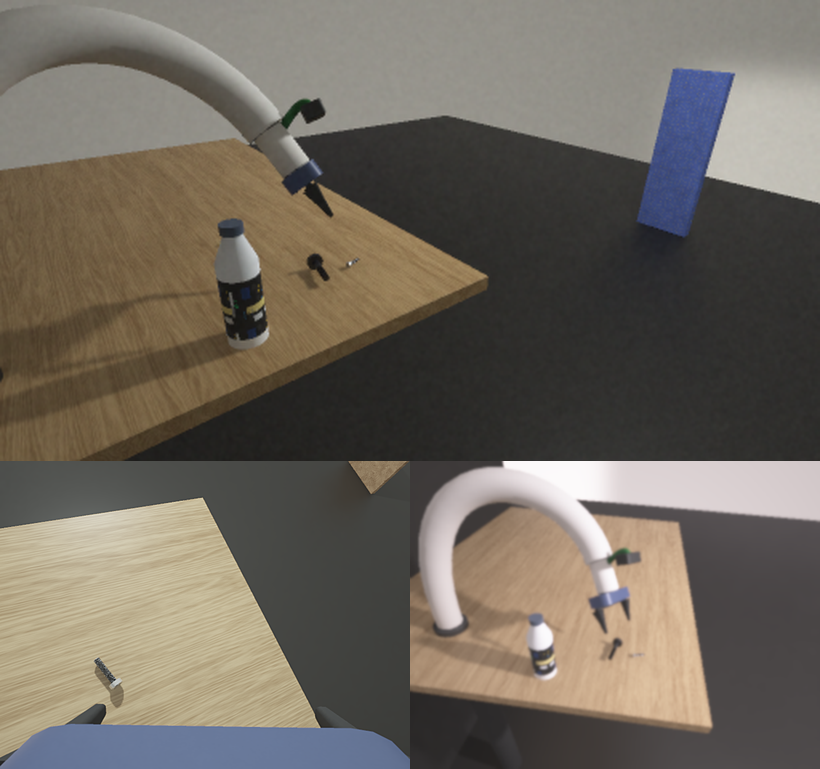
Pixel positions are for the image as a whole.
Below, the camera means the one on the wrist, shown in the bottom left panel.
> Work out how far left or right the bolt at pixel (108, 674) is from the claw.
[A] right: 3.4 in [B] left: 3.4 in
B
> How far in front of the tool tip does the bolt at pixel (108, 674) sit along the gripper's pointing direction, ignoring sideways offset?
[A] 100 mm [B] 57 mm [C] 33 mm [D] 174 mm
A
